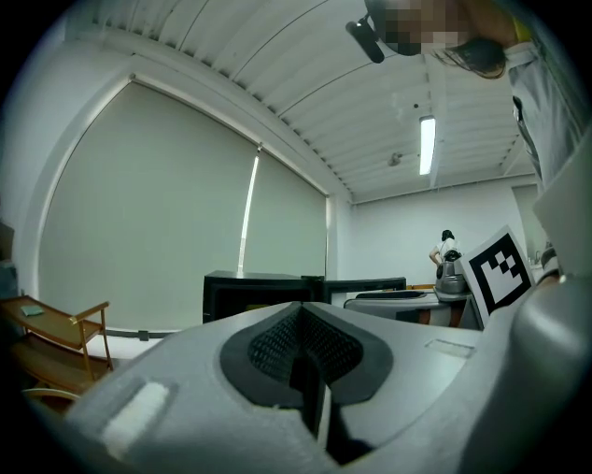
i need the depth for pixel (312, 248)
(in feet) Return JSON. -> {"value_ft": 7.8}
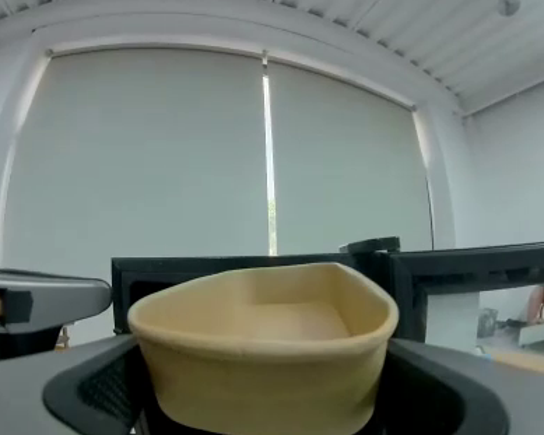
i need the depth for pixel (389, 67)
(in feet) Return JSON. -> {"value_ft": 5.6}
